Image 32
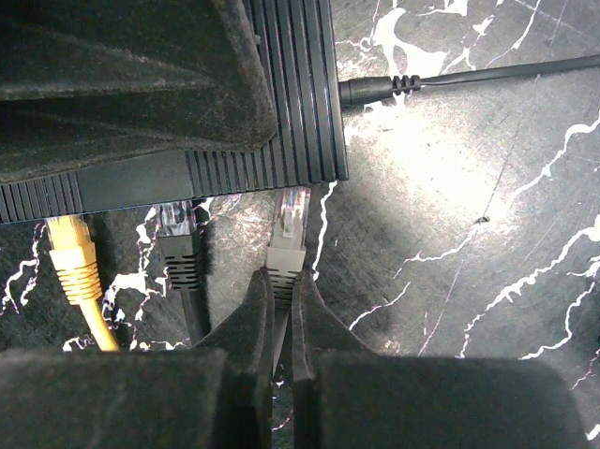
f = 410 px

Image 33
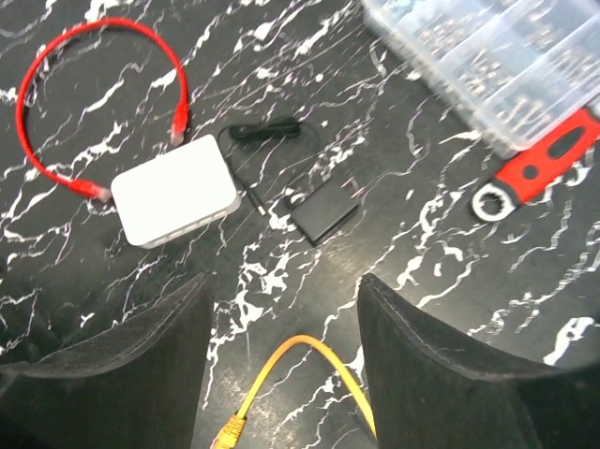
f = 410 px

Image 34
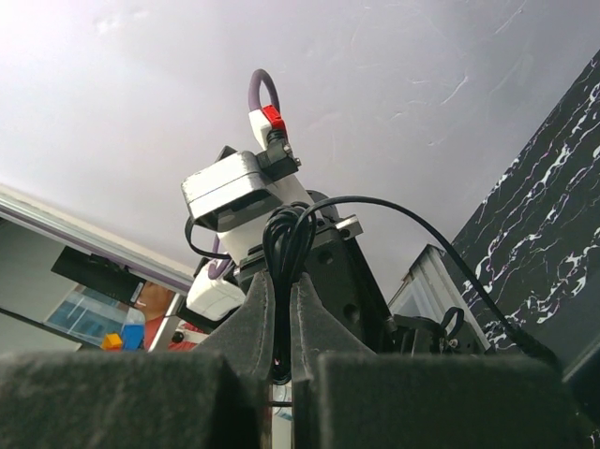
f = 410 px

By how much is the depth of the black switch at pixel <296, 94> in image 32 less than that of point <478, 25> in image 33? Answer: 0.230 meters
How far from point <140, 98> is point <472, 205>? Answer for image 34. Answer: 0.637 meters
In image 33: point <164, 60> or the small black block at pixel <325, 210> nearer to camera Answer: the small black block at pixel <325, 210>
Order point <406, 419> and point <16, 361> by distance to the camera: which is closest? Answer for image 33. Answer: point <406, 419>
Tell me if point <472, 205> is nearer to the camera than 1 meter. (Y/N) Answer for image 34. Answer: Y
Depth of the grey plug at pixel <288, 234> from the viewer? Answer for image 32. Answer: 0.138 meters
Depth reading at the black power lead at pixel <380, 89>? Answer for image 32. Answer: 0.131 meters
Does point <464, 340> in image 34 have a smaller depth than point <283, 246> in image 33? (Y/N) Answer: N
